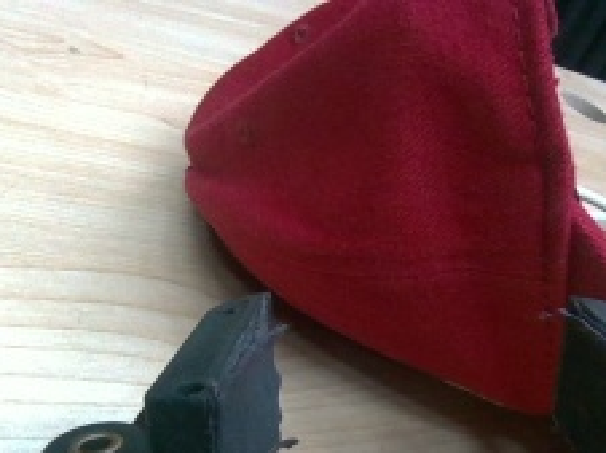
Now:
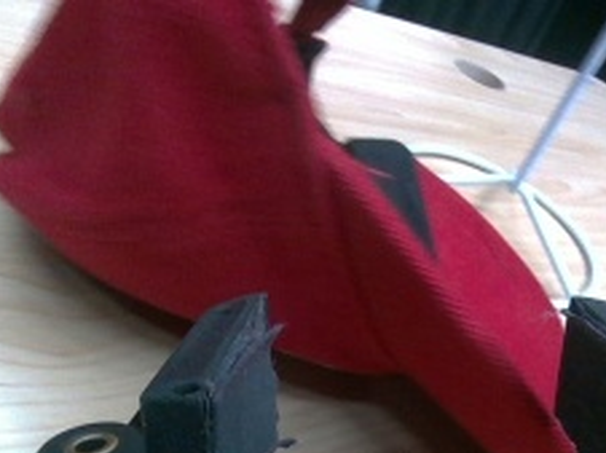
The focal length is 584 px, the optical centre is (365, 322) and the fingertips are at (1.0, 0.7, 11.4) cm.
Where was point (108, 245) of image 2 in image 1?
[323, 276]
